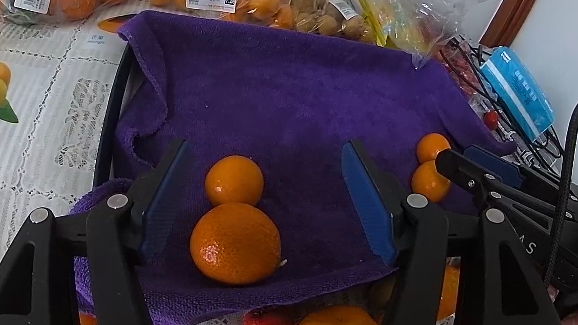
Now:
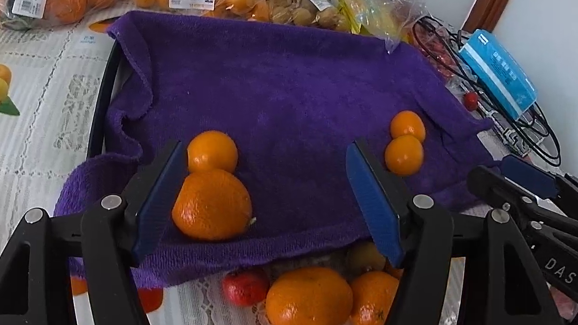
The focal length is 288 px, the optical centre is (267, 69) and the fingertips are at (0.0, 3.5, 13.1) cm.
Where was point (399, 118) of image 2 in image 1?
[427, 141]
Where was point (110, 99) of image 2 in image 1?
[119, 111]
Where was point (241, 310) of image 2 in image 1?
out of view
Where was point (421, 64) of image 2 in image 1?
[447, 81]
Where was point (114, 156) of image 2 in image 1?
[123, 182]
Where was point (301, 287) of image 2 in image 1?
out of view
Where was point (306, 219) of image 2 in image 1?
[336, 255]
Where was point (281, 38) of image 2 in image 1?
[308, 48]
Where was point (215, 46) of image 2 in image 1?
[236, 53]
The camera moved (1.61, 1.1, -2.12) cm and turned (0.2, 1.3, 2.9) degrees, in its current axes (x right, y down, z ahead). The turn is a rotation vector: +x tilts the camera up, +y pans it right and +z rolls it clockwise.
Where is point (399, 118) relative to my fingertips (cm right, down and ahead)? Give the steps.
In image 1: (427, 141)
Lens distortion: too large to triangulate
Depth by eye ≈ 23.7 cm
Right of the camera ≈ 11.9 cm
Down from the camera ≈ 4.4 cm
From the fingertips = (right, down, depth) − fingertips = (11.9, 4.4, 23.7) − (0.0, 3.5, 13.1) = (11.9, 0.9, 10.6) cm
Between the fingers? no
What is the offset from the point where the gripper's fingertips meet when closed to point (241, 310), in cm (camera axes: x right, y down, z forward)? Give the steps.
In image 1: out of view, so can't triangulate
Depth by eye ≈ 11.5 cm
Right of the camera ≈ -1.4 cm
Down from the camera ≈ 13.1 cm
From the fingertips = (right, down, depth) − fingertips = (-1.4, 13.1, 11.5) − (0.0, 3.5, 13.1) = (-1.4, 9.6, -1.6) cm
Between the fingers? no
